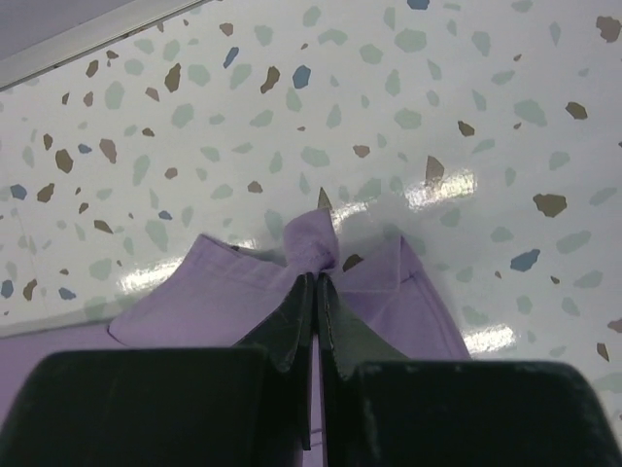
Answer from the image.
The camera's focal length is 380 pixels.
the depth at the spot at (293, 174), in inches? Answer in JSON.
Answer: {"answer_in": 10.5}
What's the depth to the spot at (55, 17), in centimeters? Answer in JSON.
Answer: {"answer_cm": 27.5}
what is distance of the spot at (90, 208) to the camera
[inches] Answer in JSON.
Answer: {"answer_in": 11.6}
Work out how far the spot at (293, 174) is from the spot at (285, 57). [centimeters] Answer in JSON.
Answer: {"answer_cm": 8.0}
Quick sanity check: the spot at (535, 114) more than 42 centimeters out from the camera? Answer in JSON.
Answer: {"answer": false}
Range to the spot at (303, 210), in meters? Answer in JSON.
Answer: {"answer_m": 0.266}
